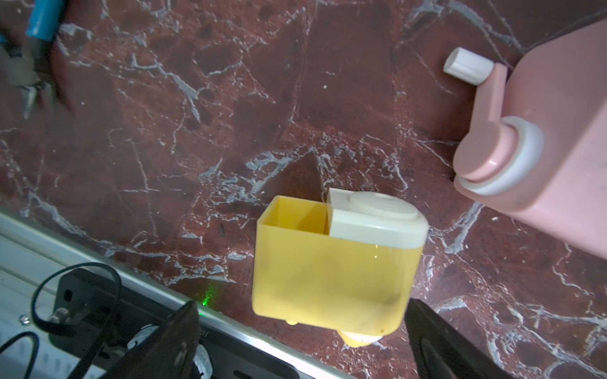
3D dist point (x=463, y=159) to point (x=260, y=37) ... 12.6 centimetres
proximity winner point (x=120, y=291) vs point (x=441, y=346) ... point (x=441, y=346)
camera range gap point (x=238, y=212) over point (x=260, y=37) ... 2.4 centimetres
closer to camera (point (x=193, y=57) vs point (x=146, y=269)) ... point (x=193, y=57)
